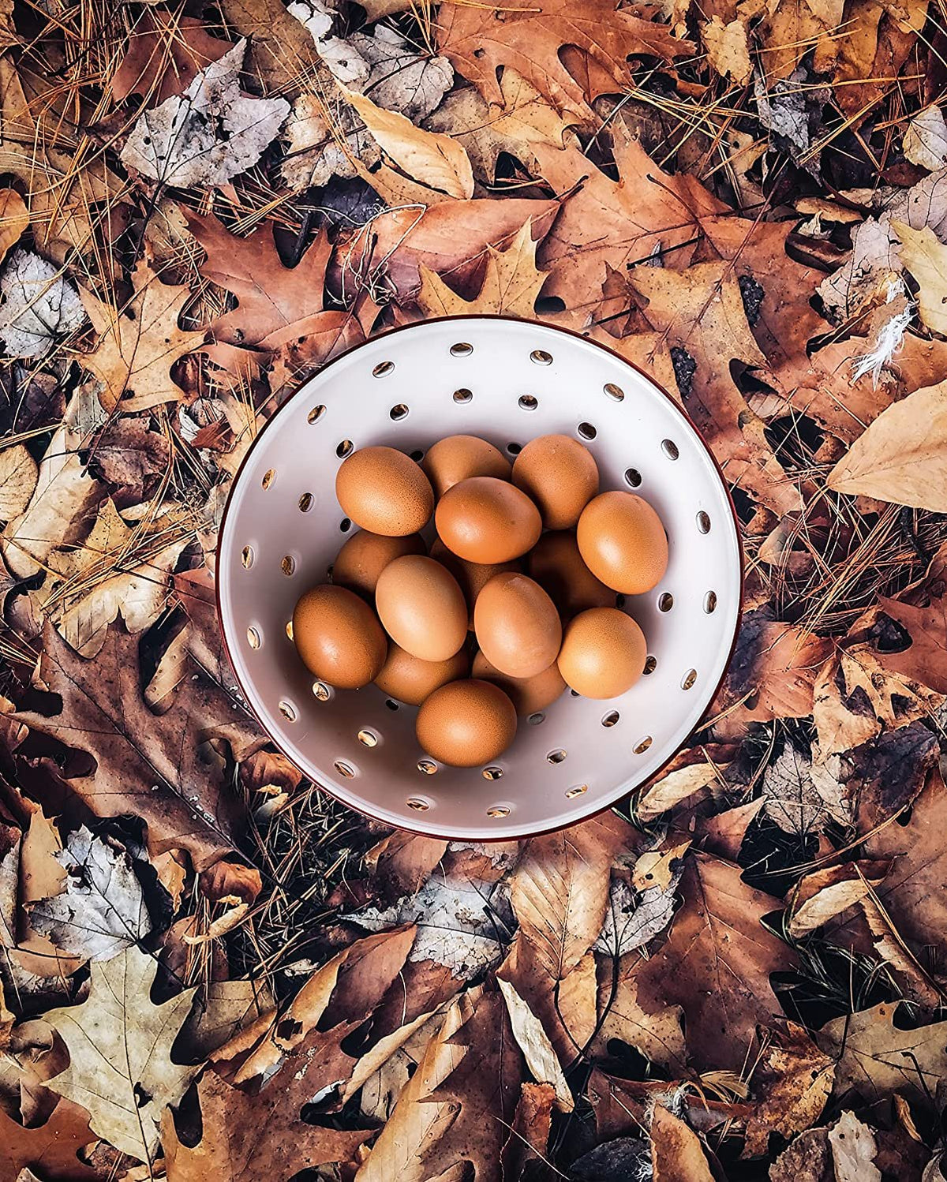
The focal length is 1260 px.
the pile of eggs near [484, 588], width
I'd put it at 204 millimeters.
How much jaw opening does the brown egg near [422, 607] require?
Around 44 millimeters across.
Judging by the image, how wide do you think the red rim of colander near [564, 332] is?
That'd be about 271 millimeters.
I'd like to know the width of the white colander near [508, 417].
Looks like 280 millimeters.
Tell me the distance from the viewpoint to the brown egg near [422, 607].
About 658 millimeters.
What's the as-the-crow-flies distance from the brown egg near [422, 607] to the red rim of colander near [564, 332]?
About 160 millimeters.
